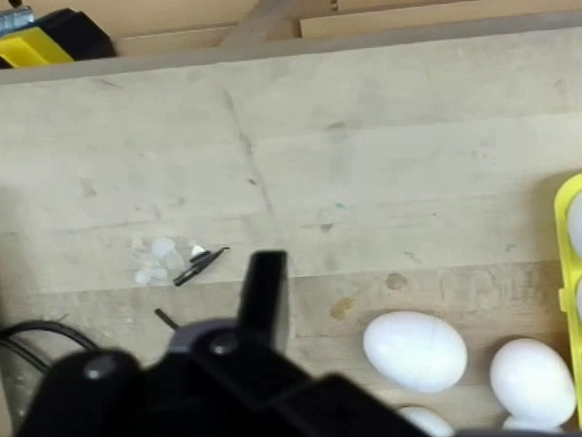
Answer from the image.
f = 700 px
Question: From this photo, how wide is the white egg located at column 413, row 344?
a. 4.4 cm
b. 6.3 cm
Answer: a.

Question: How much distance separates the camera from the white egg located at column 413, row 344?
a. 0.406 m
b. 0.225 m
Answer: a.

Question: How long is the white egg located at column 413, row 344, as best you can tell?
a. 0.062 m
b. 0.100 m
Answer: a.

